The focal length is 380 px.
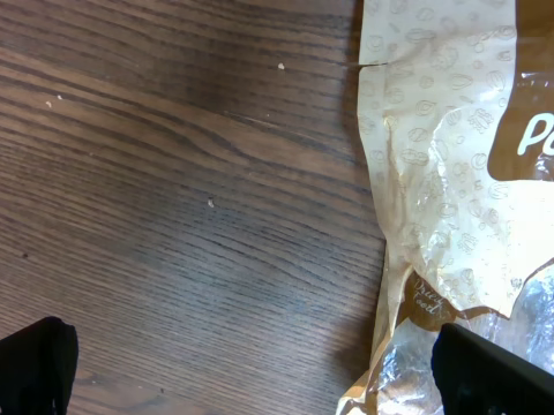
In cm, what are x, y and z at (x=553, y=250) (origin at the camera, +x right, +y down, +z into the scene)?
(9.2, 1.4, 13.1)

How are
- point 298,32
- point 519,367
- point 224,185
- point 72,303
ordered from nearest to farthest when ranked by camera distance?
point 519,367 < point 298,32 < point 224,185 < point 72,303

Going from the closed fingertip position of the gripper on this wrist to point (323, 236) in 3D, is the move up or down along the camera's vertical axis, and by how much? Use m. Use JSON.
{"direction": "up", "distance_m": 0.021}

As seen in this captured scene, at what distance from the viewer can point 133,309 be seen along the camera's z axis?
187 millimetres

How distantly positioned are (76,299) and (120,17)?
13.8cm

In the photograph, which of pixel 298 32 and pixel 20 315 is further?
pixel 20 315

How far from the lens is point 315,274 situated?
17.1 cm

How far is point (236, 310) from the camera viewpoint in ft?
0.595

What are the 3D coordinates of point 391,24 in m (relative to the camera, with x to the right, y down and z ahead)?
(0.038, -0.061, 0.127)

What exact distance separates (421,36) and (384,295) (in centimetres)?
10.4

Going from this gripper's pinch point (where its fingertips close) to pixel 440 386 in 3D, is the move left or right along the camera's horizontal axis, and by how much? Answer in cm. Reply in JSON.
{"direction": "right", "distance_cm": 4.9}

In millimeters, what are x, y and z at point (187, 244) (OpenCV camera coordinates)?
(-41, 17, 170)

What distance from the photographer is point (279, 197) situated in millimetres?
158

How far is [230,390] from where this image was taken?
0.201 meters

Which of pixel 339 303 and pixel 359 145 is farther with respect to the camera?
pixel 339 303

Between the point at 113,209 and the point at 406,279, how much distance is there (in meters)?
0.129

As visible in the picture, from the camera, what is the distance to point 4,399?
0.226ft

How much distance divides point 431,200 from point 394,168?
0.017 m

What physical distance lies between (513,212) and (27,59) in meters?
0.190

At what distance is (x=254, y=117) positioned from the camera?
0.147m

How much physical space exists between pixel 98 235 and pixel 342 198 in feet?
0.373

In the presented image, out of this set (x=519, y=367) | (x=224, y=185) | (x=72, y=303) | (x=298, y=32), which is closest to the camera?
(x=519, y=367)

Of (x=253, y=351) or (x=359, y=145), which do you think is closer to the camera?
(x=359, y=145)

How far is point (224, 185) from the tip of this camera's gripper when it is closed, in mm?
78

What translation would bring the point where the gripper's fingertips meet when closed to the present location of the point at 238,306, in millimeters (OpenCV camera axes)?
(-11, 14, 85)

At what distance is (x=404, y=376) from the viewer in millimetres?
159

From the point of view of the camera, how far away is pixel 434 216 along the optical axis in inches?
5.07
